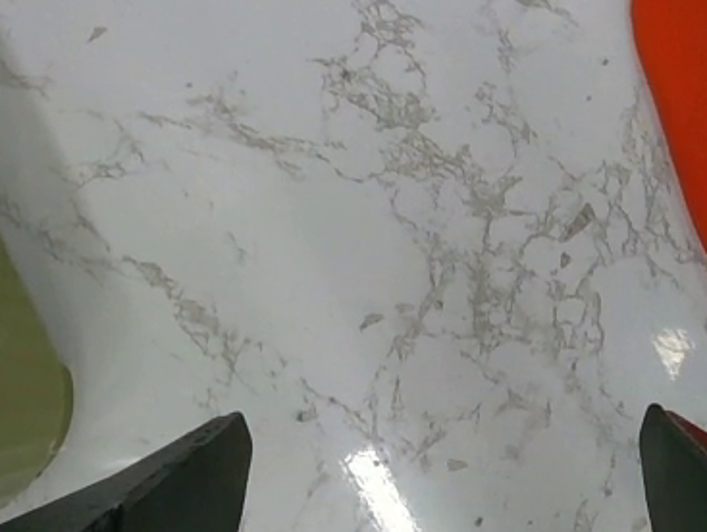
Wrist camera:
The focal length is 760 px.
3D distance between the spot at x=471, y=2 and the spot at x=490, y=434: 24 cm.
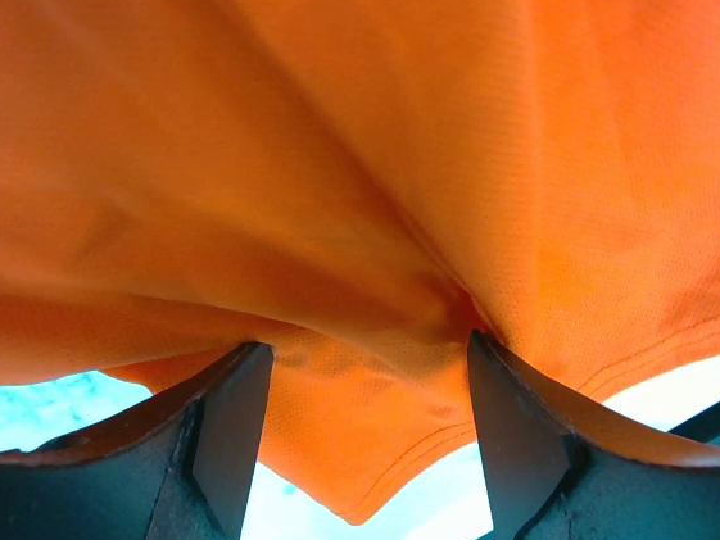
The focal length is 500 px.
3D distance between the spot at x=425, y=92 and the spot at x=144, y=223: 7 cm.
